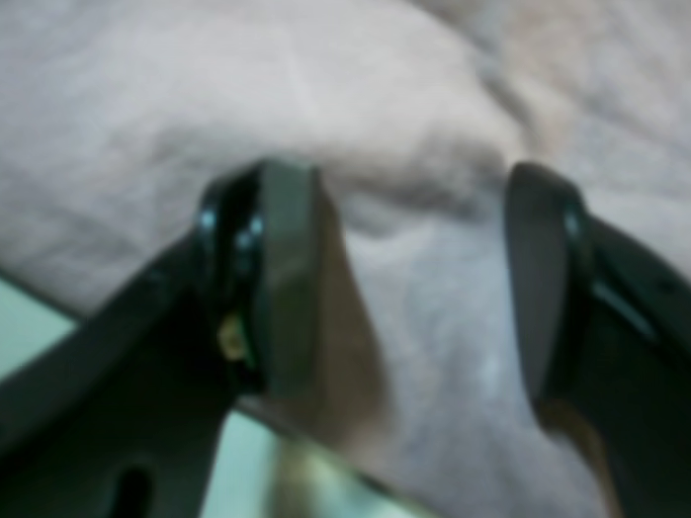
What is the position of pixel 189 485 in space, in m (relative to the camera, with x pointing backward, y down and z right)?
(-0.087, 0.034, -0.023)

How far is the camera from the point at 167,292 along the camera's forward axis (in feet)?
0.269

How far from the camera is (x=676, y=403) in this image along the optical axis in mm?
65

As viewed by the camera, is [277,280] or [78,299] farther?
[78,299]

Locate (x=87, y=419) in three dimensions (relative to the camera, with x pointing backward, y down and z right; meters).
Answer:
(-0.066, 0.018, -0.028)

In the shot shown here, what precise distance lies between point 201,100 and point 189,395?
2.49 inches

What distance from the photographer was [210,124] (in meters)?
0.119

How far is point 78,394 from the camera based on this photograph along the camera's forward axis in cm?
6.6

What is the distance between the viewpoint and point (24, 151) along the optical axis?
124 mm

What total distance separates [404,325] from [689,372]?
51 mm

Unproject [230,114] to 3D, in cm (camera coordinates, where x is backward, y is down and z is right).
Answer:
(-11.8, -3.0, -2.3)

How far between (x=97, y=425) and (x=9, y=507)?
0.012 m

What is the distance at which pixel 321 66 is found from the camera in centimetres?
11.9

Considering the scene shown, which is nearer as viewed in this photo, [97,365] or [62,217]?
[97,365]

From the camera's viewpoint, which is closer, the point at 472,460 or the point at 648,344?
the point at 648,344

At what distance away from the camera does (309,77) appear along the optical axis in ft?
0.389

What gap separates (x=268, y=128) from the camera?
118mm

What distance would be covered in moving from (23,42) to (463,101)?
0.310 ft

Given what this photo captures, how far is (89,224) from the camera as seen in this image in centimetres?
12.2

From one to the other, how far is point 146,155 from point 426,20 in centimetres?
6.6
